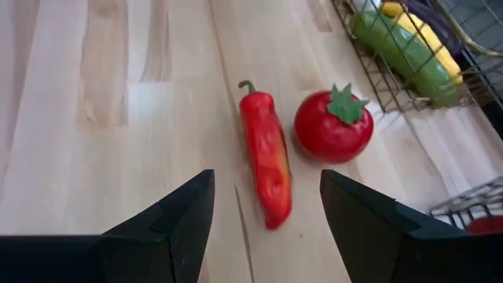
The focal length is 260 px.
breadth of the tomato seen at (334,122) ... 6.4 centimeters.
the long red pepper seen at (264,134) width across ... 3.1 centimeters.
the tomato seen at (334,122) to the long red pepper seen at (264,134) dist ... 5.8 centimeters.
the long red pepper seen at (264,134) longest dimension ... 11.7 centimeters.
